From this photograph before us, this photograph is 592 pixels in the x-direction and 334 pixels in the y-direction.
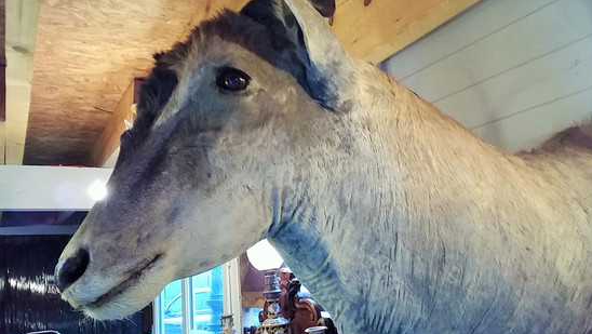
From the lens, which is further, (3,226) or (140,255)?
(3,226)

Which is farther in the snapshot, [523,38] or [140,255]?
[523,38]

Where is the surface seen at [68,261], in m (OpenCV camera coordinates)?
(-0.24, 0.10, 0.57)

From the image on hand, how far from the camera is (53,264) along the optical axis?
17.4 feet

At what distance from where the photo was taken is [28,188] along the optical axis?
9.31ft

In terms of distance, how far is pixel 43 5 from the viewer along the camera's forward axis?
163 centimetres

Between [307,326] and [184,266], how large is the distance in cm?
133

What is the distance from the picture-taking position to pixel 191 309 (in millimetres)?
3835

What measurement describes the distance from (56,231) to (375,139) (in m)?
5.41

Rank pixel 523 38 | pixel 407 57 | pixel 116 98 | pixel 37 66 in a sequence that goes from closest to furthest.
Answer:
1. pixel 523 38
2. pixel 407 57
3. pixel 37 66
4. pixel 116 98

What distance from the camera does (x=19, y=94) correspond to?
1.91m

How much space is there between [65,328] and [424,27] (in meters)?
5.07

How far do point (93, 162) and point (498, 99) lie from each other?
3.15m

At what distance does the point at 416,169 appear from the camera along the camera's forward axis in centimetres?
65

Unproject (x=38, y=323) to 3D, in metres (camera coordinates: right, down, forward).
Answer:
(-2.47, 1.50, 5.12)

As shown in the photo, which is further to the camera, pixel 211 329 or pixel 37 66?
pixel 211 329

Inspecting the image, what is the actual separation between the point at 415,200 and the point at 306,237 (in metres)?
0.14

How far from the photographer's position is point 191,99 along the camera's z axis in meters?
0.64

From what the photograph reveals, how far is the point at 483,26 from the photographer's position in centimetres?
109

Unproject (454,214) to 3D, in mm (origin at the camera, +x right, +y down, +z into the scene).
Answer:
(187, 56, 636)

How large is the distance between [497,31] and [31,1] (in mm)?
1003

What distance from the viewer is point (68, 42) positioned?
1897 millimetres

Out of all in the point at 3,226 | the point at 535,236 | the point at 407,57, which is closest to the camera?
the point at 535,236
